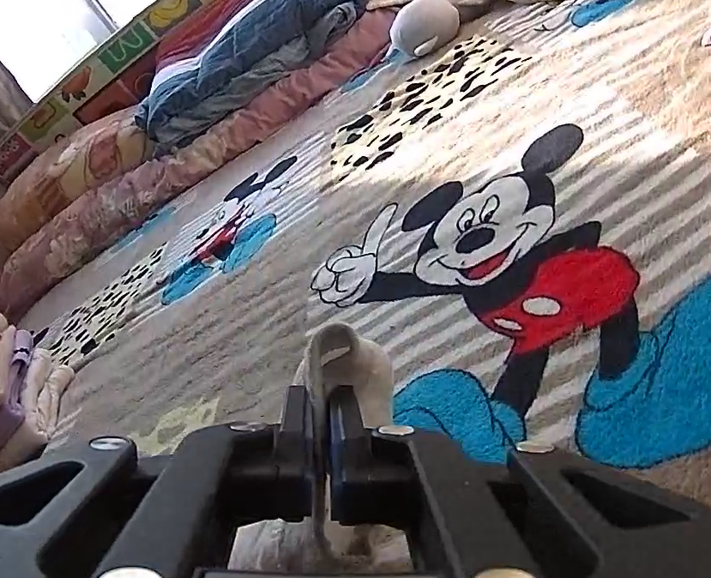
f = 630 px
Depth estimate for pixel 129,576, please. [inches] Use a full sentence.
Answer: The distance between the lens and pixel 129,576 is 2.3 in.
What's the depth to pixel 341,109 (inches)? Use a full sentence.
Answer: The distance between the lens and pixel 341,109 is 40.0 in.
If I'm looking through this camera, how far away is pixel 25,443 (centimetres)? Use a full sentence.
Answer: Seen from the camera, pixel 25,443 lies at a depth of 60.4 cm.
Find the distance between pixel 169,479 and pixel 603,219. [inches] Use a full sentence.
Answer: The estimated distance from pixel 603,219 to pixel 169,479 is 12.8 in.
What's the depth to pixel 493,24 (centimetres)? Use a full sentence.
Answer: Relative to the camera, pixel 493,24 sits at a depth of 85.9 cm.
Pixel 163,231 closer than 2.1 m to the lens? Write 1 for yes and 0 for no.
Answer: 1
